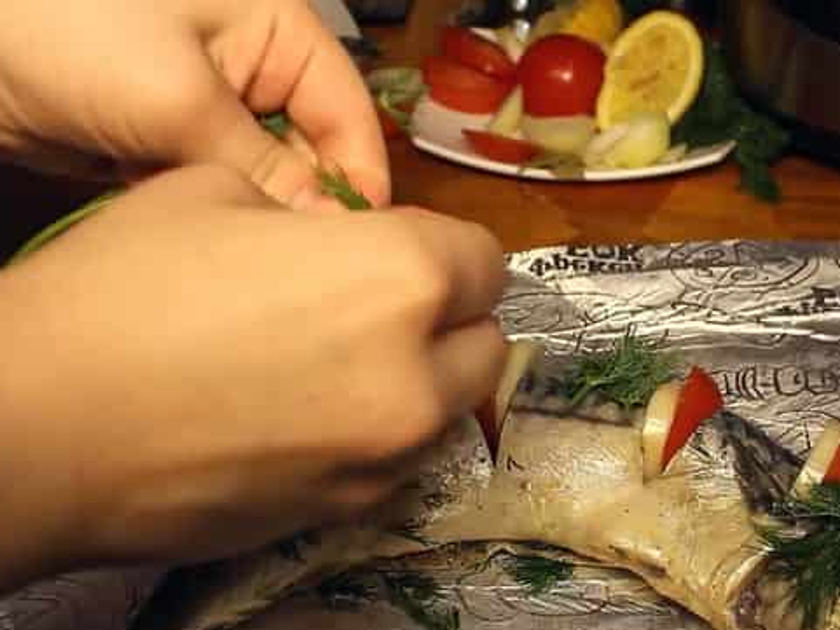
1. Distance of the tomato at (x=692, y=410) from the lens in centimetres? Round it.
68 cm.
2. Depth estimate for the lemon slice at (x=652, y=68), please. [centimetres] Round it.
97 cm.
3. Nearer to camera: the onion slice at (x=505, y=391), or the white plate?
The onion slice.
